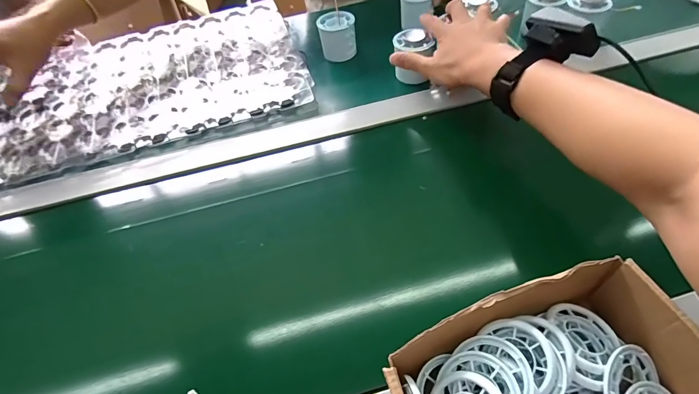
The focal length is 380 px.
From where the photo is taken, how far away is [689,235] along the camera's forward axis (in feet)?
0.761

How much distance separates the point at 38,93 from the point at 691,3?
38.99 inches

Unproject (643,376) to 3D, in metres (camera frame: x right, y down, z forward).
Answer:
(0.214, 0.130, 0.266)

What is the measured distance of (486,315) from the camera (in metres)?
0.283

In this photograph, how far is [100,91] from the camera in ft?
1.903

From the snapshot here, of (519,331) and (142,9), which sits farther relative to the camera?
(142,9)

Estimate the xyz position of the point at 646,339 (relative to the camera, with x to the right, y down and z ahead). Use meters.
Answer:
(0.217, 0.104, 0.268)

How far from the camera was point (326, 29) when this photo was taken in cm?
56.3

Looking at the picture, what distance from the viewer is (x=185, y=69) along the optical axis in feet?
1.948

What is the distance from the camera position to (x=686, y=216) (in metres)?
0.239

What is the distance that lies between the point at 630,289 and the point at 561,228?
20.0 centimetres

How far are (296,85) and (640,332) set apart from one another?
0.466 metres

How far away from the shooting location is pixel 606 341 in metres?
0.281

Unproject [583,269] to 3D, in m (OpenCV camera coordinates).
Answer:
(0.170, 0.053, 0.270)

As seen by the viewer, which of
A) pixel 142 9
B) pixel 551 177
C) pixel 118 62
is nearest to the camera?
pixel 551 177

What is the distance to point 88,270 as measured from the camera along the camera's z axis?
134.7 cm

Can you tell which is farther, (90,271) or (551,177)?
(90,271)

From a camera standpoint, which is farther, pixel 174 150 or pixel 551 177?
pixel 174 150

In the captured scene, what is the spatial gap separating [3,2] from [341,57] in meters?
0.690

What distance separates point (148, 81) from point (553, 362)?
0.619 meters

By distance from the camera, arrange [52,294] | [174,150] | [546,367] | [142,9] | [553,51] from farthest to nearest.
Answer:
[52,294], [142,9], [174,150], [553,51], [546,367]

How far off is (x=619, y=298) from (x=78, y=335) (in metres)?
1.724

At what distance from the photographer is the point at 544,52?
35.8cm
